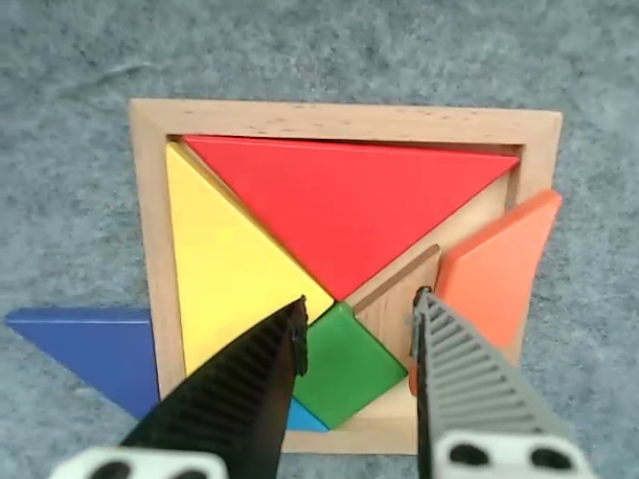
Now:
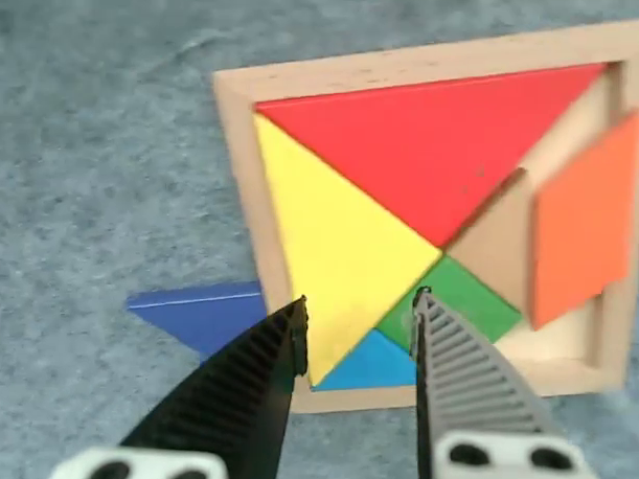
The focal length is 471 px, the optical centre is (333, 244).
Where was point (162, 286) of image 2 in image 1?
[54, 304]
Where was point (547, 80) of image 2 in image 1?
[452, 154]
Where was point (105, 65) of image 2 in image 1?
[27, 74]
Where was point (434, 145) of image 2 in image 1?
[342, 200]
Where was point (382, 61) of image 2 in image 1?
[300, 112]
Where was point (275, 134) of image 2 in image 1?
[186, 166]
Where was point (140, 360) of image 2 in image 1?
[20, 380]
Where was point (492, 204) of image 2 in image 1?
[395, 265]
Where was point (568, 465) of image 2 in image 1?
on the gripper
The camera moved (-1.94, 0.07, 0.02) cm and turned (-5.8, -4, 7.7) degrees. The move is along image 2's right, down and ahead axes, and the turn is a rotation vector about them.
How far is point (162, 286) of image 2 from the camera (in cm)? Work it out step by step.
Same point in image 1: (54, 304)
Lens distortion: small
With the camera's turn undone = (54, 304) rotated by (5.8, 4, -7.7) degrees = (106, 288)
Shift in x = 106 - 162 = -56 px
Pixels from centre = 106 - 333 = -227 px
Depth = (focal length * move right - pixels from centre * move ahead) / shift = (471 * (-1.94) - (-227) * 0.02) / (-56) = (-913.74 - (-4.54)) / (-56) = -909.2 / (-56) = 16.2 cm
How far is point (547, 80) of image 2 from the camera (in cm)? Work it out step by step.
Same point in image 1: (452, 154)
Lens distortion: small
With the camera's turn undone = (452, 154) rotated by (5.8, 4, -7.7) degrees = (474, 83)
Shift in x = 474 - 547 = -73 px
Pixels from centre = 474 - 333 = 141 px
Depth = (focal length * move right - pixels from centre * move ahead) / shift = (471 * (-1.94) - 141 * 0.02) / (-73) = (-913.74 - 2.82) / (-73) = -916.56 / (-73) = 12.6 cm
